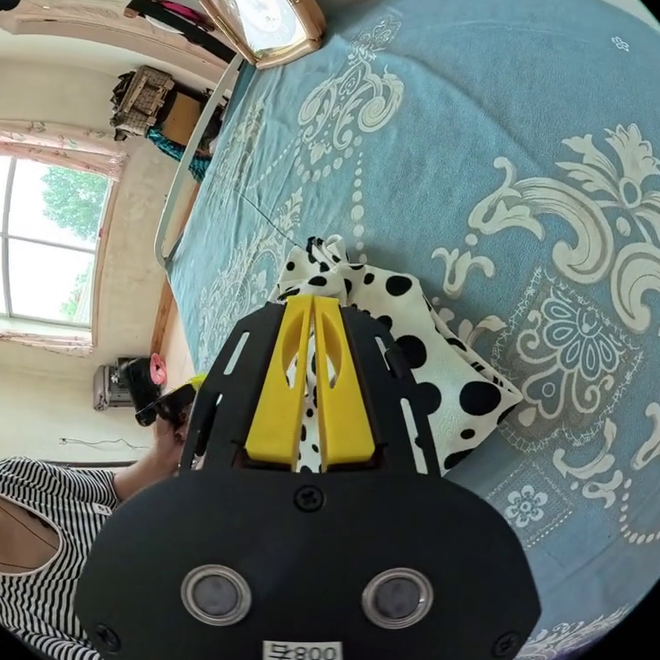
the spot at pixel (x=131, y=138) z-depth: 68.4 inches
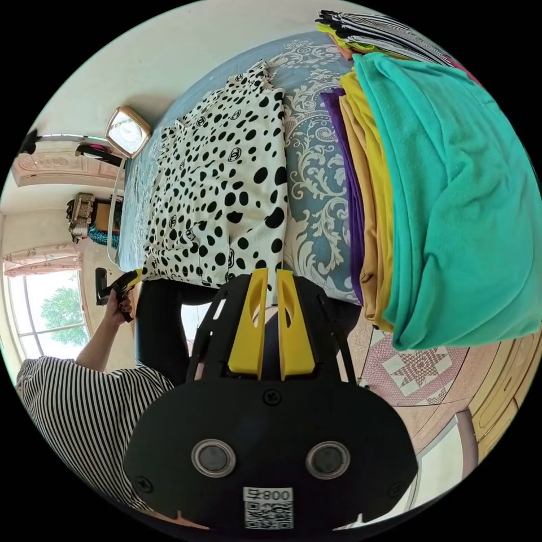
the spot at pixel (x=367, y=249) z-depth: 6.9 inches
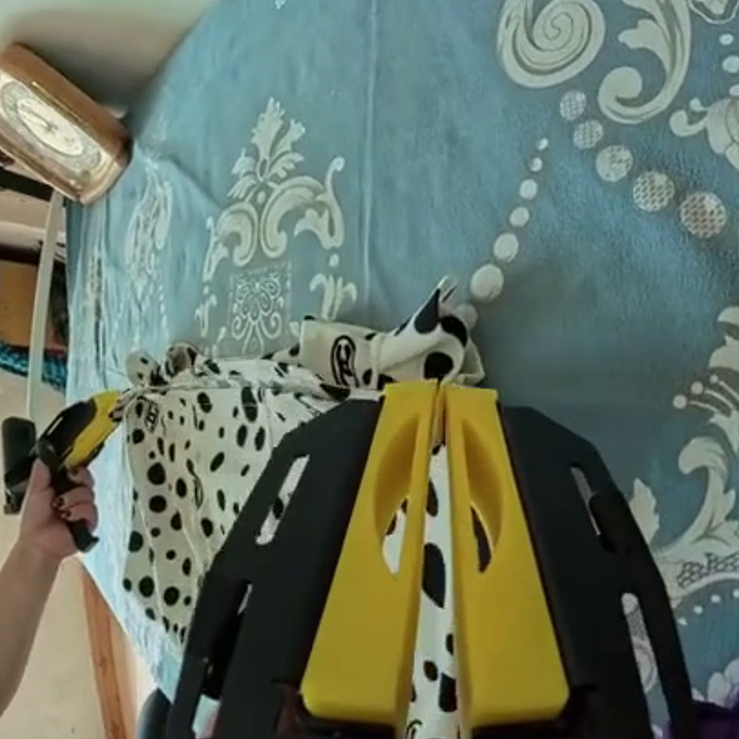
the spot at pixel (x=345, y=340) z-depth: 14.4 inches
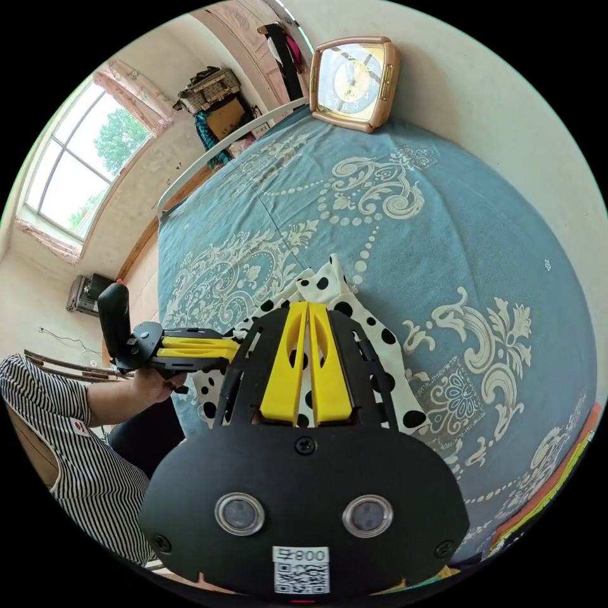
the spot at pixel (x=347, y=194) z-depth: 14.4 inches
